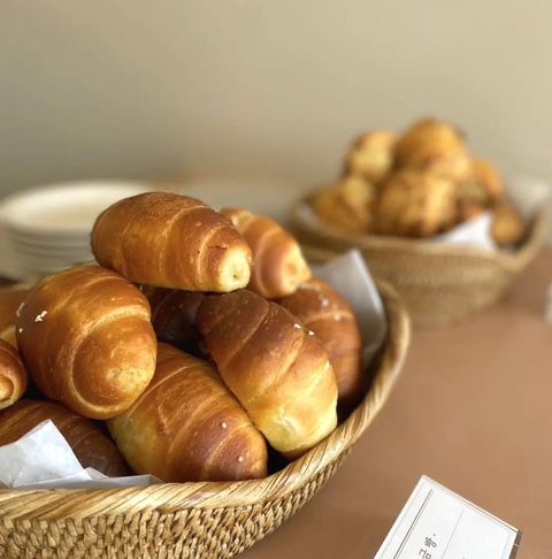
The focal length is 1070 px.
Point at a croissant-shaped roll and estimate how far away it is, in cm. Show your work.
Pixel: (271, 368)
Edges: (221, 296), (321, 439)
Apparent size = √((321 - 221)² + (439 - 296)²) = 174 px
Real size ≈ 12.8 cm
Distance = focal length × real size / apparent size = 1070 × 12.8 / 174 = 78.7 cm
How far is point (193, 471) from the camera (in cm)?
74.9
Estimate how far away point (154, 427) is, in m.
0.757
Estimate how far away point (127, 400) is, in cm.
75.5
